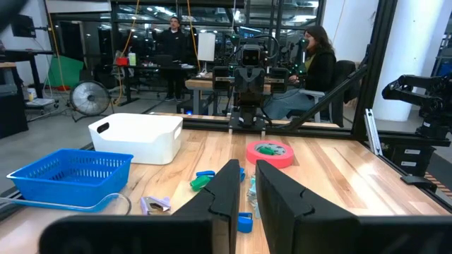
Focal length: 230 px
Input: Swiping the red-pink roll toward the gripper: left or right, from the camera's view?
Output: Left.
Input: Sorting the image centre and the white bin seen at x=146, y=142 by x descending, which comes first, the centre or the object?
Output: The centre.
Input: If this image were rotated 180 degrees, which side of the gripper would the red-pink roll be on, right or left?
Output: Left.
